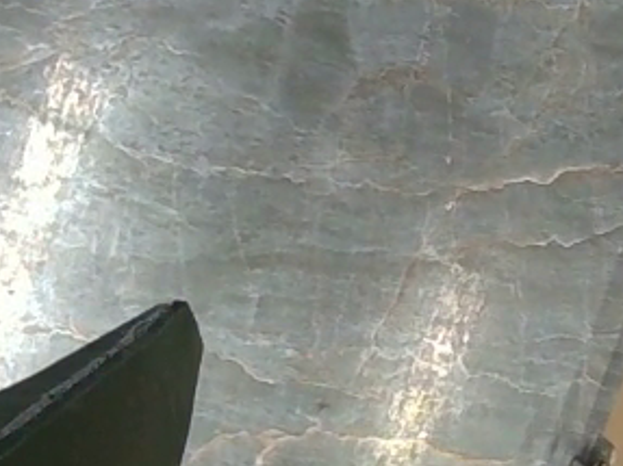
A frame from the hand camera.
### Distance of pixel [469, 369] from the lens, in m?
0.302

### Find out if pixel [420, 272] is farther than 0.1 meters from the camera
Yep.

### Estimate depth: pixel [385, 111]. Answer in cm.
28.5

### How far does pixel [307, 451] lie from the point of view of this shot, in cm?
30.0

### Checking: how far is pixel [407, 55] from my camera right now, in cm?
28.3

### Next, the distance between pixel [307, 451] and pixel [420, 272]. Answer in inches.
2.6

